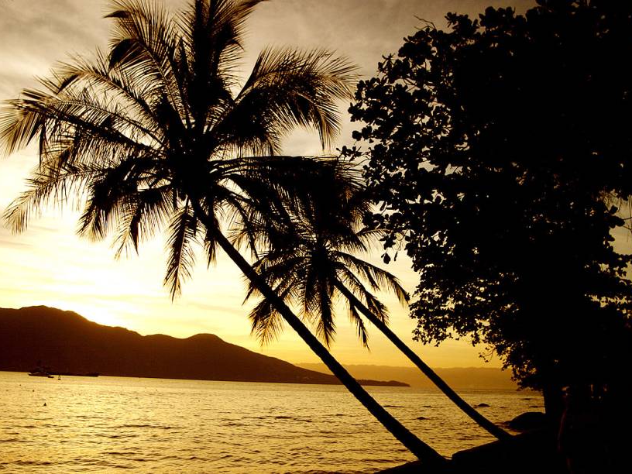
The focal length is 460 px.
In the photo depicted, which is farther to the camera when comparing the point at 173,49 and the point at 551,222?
the point at 173,49

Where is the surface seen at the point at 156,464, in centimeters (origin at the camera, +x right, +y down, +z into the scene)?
(-624, 887, 1789)

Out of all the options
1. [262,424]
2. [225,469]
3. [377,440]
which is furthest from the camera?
[262,424]

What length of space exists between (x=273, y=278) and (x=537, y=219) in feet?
29.6

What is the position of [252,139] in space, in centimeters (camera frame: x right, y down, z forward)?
(-129, -199, 928)

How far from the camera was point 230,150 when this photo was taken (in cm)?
950

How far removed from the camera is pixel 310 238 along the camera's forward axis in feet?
48.2

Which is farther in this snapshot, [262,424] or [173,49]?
[262,424]

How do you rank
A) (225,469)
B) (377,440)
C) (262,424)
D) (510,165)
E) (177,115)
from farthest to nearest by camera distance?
(262,424), (377,440), (225,469), (177,115), (510,165)

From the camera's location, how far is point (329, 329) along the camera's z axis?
54.8 ft

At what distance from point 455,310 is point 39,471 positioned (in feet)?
49.5

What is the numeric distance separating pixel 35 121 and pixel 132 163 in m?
1.95

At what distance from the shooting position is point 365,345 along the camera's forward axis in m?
16.0

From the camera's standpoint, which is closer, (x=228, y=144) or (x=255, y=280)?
(x=255, y=280)

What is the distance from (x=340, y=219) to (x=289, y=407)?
181 ft

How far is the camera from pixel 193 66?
8.97 metres

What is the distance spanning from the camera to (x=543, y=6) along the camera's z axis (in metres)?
5.04

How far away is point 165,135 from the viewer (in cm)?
873

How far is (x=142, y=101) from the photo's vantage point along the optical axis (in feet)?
30.0

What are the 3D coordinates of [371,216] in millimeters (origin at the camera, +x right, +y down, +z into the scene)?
(741, -276, 6127)

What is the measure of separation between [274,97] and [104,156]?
3.52 m

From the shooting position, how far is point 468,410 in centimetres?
1265

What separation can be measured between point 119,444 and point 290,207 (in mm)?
20300
